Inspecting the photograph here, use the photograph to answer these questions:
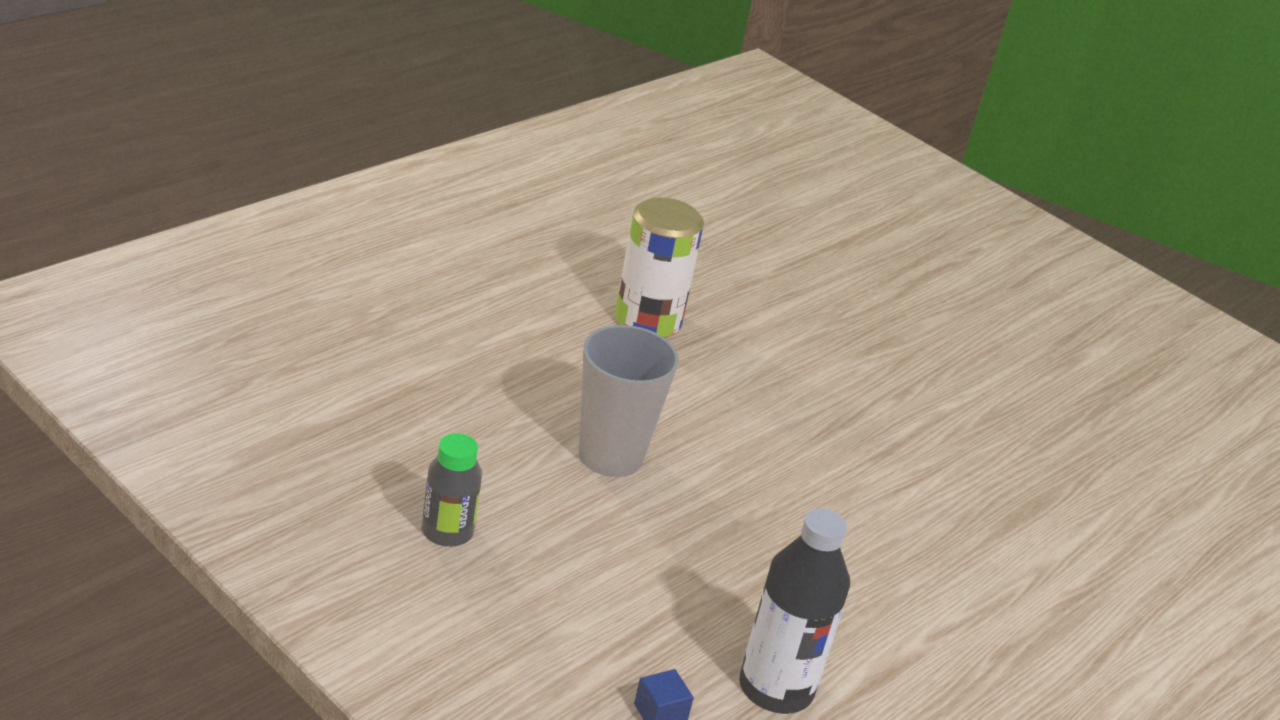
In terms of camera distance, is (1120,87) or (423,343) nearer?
(423,343)

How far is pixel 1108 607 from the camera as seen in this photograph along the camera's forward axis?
1405 mm

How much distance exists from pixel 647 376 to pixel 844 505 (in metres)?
0.20

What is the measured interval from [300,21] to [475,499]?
2.92m

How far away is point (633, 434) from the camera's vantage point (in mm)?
1406

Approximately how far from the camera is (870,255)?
1803mm

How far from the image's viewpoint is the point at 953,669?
4.317ft

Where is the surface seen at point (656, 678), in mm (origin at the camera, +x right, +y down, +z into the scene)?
(12, 229, 1217)

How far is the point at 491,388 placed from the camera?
150.9cm

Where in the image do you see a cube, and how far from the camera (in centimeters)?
[663,697], 120.3 centimeters

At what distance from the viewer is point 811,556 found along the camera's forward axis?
3.868ft

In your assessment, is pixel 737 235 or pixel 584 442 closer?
pixel 584 442

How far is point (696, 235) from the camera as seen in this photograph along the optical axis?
5.096ft

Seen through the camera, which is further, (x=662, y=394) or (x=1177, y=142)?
(x=1177, y=142)

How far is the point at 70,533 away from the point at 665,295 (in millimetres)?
1329

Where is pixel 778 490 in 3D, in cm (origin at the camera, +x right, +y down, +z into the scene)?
(11.9, 11.2, 145.8)

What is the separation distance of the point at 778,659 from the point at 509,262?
0.60 meters

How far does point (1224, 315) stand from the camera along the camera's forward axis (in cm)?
182.2
